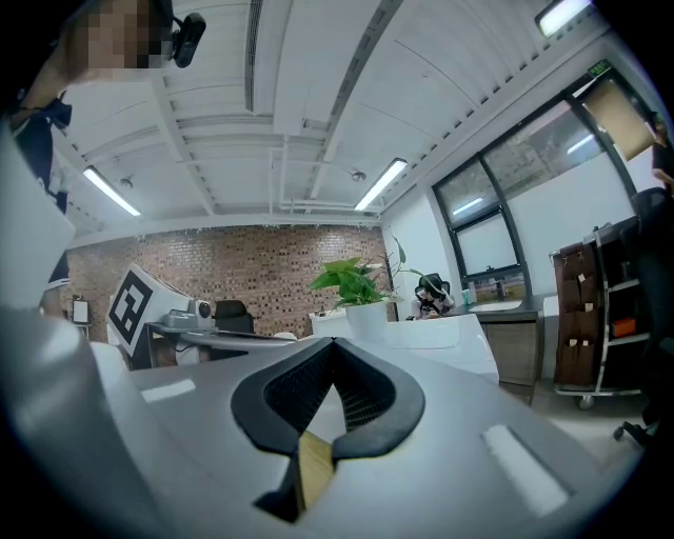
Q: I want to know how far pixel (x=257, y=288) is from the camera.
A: 2.44 meters
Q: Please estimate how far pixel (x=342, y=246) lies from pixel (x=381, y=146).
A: 1.87 meters
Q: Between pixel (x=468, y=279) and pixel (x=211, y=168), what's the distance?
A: 4.09 meters
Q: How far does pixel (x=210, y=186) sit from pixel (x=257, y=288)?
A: 1.85 meters
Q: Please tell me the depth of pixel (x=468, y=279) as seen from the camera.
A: 2.02 meters
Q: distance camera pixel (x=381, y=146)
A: 1.90 meters
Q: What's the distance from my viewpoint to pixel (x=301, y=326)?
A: 2.51 meters
